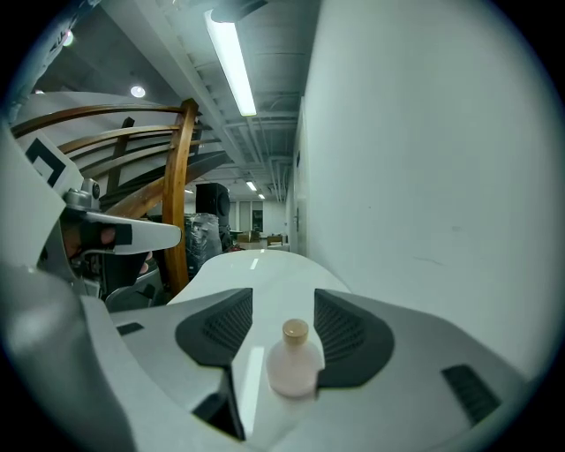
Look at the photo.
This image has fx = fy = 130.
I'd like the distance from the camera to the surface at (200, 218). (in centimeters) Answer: 147.4 cm or so.
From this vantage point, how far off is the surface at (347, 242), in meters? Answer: It's 0.405 m away.
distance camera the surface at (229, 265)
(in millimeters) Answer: About 636 mm.
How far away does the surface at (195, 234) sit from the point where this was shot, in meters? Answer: 1.405 m.
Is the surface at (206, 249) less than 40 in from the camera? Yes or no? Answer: No
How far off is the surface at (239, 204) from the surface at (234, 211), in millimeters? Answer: 292 mm
